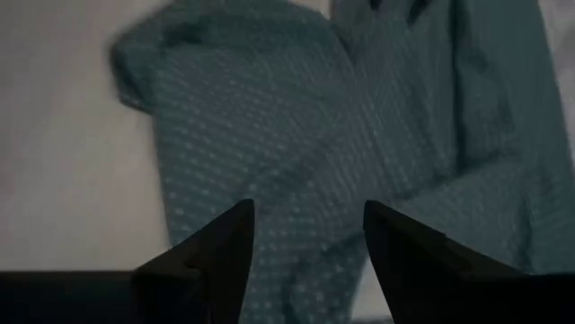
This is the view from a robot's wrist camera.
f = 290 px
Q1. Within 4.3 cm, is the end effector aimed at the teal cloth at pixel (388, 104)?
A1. Nope.

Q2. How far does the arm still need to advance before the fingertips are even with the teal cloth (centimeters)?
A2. 15.7 cm along the approach axis.

